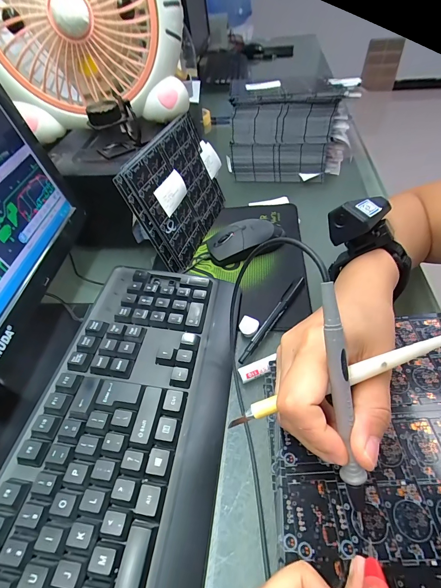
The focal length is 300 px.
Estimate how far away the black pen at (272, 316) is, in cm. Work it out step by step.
Opposite edges: (303, 277), (240, 364)
Actual span across the view: about 12.3 cm
Span in pixels = sqrt((303 - 240)^2 + (364 - 277)^2) = 107 px
Depth = focal length * actual span / span in pixels = 300 * 12.3 / 107 = 34.5 cm
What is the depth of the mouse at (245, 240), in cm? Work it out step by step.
Opposite edges: (211, 260), (279, 226)
Actual span across the view: about 10.9 cm
Span in pixels = sqrt((279 - 211)^2 + (260 - 226)^2) = 76 px
Depth = focal length * actual span / span in pixels = 300 * 10.9 / 76 = 43.0 cm
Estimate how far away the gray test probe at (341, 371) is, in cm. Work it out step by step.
Opposite edges: (321, 283), (355, 485)
Actual span across the view: about 11.1 cm
Span in pixels = sqrt((355 - 321)^2 + (485 - 283)^2) = 205 px
Depth = focal length * actual span / span in pixels = 300 * 11.1 / 205 = 16.2 cm
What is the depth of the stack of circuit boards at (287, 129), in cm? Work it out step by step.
Opposite edges: (230, 94), (361, 94)
Actual span across the view: about 23.5 cm
Span in pixels = 361 - 230 = 131 px
Depth = focal length * actual span / span in pixels = 300 * 23.5 / 131 = 53.8 cm
